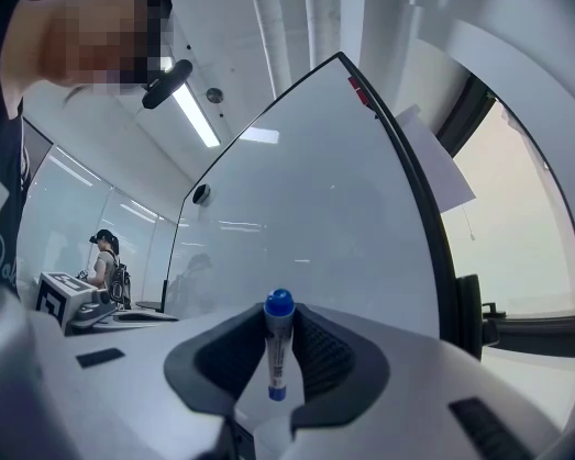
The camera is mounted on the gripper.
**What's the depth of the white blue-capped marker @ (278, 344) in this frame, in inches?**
4.0

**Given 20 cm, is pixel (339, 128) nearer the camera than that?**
no

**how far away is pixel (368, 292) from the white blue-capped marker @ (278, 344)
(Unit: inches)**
4.8

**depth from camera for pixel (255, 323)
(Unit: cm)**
9.2

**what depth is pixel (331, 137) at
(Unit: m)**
0.267

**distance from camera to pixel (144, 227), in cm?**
237.6

